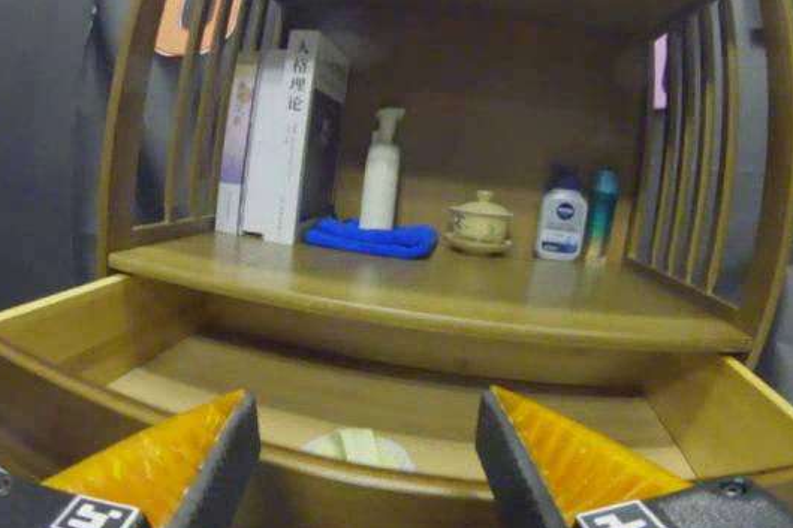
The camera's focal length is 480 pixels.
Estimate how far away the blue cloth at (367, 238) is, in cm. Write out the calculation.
True size ~ 14.4 cm
Opposite edges: (306, 234), (436, 243)
Size in the image = sqrt((436 - 306)**2 + (243 - 234)**2) = 130 px
Depth = focal length * true size / size in the image = 480 * 14.4 / 130 = 53.2 cm
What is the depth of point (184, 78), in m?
0.449
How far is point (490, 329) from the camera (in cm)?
30.7
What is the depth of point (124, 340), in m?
0.361
